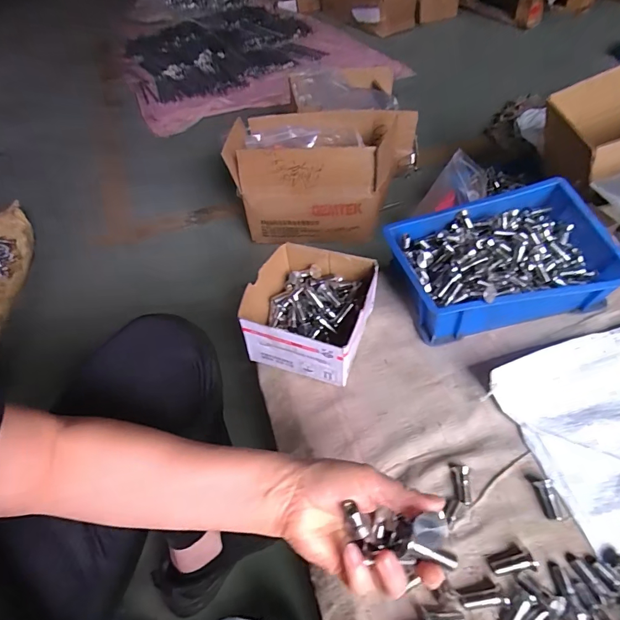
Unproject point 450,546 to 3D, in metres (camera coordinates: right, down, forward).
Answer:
(0.129, 0.218, 0.381)

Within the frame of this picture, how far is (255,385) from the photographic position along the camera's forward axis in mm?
902

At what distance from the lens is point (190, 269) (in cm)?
138.5

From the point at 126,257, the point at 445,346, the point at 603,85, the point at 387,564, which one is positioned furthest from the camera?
the point at 126,257

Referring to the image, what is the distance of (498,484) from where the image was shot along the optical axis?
1.363ft

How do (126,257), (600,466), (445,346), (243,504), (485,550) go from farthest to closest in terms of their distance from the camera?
(126,257)
(445,346)
(600,466)
(485,550)
(243,504)

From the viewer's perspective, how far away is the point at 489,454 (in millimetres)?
437

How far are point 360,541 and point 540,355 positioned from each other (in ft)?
1.062

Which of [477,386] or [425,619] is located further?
[477,386]

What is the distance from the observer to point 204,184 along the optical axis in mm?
1674

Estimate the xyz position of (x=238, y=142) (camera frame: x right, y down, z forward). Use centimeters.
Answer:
(-18.8, -44.0, 108.3)

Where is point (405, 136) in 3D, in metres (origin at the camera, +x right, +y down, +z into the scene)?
(0.281, -0.512, 1.216)

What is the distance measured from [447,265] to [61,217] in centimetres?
149.3

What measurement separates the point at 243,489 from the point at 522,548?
0.860 ft

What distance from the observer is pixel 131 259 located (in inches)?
55.40

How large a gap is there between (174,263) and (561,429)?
1.228m

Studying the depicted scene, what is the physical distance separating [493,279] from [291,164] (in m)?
0.672

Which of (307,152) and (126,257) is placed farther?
(126,257)

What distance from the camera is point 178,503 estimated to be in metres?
0.303

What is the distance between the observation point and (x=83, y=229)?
142.4 cm

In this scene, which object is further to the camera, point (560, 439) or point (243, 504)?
point (560, 439)

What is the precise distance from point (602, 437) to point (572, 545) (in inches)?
4.79

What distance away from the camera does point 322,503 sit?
289 millimetres
